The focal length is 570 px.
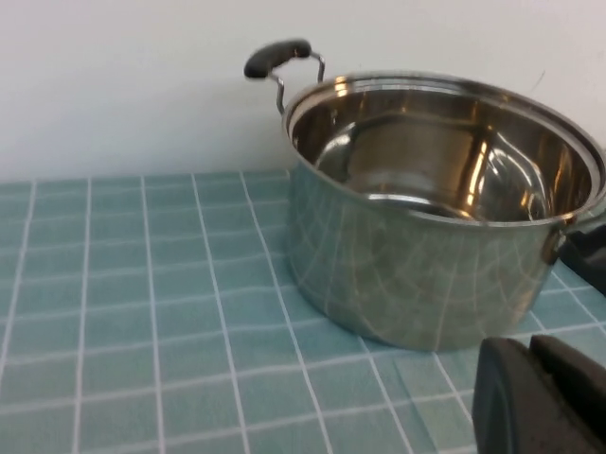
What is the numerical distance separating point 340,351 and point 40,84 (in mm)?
357

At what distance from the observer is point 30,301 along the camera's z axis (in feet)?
1.43

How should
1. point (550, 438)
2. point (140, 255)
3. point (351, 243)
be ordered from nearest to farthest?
point (550, 438), point (351, 243), point (140, 255)

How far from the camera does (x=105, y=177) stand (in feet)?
1.92

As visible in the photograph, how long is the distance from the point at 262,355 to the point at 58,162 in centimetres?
30.8

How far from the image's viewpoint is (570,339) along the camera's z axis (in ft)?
1.49

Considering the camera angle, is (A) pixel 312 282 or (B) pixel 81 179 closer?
(A) pixel 312 282

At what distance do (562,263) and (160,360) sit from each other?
0.37 meters

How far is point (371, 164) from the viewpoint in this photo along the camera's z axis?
549 millimetres

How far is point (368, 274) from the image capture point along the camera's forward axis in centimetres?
38.7

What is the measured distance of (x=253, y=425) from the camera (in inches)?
14.36

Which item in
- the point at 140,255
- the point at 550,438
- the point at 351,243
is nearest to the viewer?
the point at 550,438

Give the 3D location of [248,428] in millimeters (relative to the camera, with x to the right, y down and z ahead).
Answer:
(-32, 123, 363)

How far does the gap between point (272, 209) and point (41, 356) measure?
0.25 m

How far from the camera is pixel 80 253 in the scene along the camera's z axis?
1.594ft

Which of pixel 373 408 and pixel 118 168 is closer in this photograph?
pixel 373 408

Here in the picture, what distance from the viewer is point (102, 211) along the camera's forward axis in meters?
0.54

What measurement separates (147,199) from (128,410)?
9.67 inches

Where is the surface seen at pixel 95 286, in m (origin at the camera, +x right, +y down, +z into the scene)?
(-0.161, 0.041, 0.454)

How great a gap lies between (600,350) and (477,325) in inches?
4.60

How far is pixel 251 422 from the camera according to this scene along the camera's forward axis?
14.43 inches

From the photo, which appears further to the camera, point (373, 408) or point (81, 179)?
point (81, 179)

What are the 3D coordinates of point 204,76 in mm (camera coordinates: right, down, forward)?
(-90, -151, 546)
